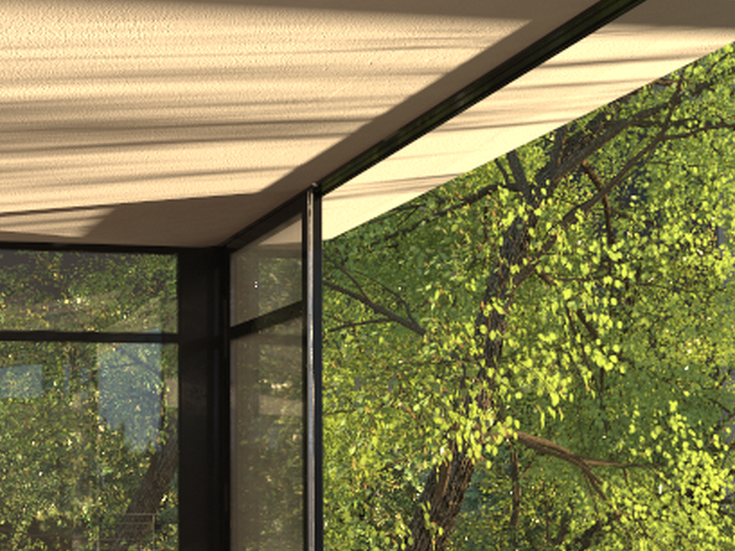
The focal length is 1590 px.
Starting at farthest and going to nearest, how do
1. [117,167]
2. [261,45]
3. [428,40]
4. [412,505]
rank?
[412,505] → [117,167] → [428,40] → [261,45]

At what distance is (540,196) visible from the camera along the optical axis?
46.0ft

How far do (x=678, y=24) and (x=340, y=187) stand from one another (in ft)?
8.44

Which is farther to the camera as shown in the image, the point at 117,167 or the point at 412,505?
the point at 412,505

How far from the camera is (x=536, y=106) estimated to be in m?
5.39

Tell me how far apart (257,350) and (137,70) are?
3.69 metres

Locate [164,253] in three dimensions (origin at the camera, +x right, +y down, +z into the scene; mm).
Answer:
(-1053, -109, 8244)

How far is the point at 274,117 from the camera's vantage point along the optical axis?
15.5 feet

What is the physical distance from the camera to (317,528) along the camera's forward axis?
646cm

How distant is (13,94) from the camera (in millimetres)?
3812

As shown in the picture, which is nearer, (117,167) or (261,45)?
(261,45)

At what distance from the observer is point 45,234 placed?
21.9 ft

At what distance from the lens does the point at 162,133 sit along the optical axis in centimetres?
469

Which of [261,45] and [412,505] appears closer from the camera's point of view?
[261,45]

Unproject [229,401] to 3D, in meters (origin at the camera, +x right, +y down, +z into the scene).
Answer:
(-0.70, 0.63, 7.96)

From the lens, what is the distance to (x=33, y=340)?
800 centimetres

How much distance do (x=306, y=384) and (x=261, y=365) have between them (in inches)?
34.4

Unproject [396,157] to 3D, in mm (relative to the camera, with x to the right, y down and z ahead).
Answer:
(107, -441, 6034)

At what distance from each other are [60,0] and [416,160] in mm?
3297

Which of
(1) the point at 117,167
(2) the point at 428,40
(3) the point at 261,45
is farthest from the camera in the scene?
(1) the point at 117,167

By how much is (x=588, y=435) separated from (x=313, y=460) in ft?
27.9

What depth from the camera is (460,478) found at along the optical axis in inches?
469

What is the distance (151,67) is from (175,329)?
14.9 feet
